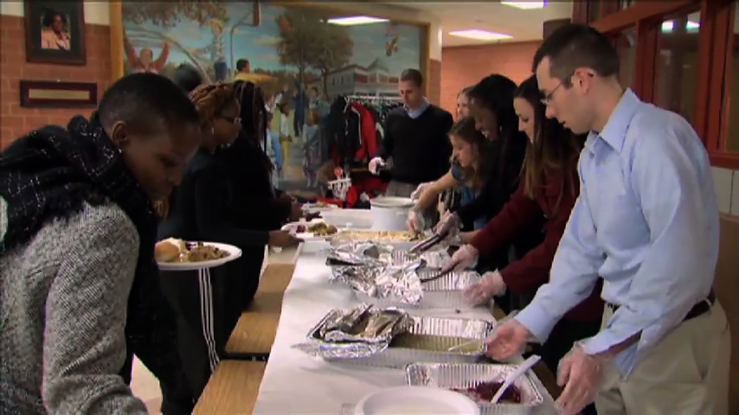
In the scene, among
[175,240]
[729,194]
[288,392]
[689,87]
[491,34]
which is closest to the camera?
[288,392]

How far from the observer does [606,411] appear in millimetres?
1521

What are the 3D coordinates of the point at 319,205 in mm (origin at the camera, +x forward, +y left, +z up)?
(3684, 274, 12)

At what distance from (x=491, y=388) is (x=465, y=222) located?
161cm

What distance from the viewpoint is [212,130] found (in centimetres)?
216

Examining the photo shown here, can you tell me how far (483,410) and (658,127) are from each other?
60 centimetres

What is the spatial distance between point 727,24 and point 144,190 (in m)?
2.51

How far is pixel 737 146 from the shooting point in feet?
8.39

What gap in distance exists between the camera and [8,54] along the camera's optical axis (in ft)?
15.1

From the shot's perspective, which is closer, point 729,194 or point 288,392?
point 288,392

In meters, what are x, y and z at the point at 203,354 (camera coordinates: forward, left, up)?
(2.05, 0.51, -0.45)

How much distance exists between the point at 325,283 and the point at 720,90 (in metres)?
1.82

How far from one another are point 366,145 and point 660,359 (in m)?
5.26

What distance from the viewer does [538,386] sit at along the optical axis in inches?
46.3

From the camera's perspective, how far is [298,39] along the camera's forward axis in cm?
638

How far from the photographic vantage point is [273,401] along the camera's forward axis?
3.78 ft

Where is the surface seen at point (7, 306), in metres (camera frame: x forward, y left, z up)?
(0.86, 0.46, -0.13)

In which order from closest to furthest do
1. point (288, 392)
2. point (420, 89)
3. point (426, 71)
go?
point (288, 392) → point (420, 89) → point (426, 71)

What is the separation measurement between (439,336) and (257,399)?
42 cm

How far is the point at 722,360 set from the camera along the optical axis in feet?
4.68

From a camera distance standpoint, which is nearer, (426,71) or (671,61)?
(671,61)

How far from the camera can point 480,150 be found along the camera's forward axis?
8.85 feet

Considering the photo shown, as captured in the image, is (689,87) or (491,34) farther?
(491,34)
